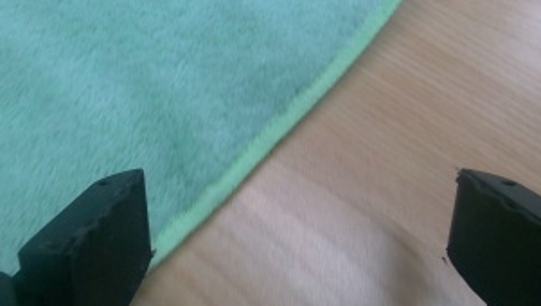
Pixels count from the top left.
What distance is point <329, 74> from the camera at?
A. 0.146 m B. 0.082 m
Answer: A
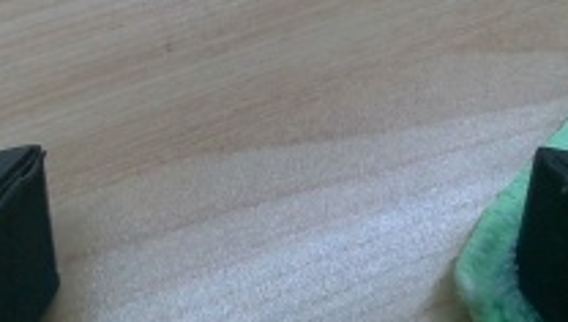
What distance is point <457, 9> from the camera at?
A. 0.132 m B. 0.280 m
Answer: A
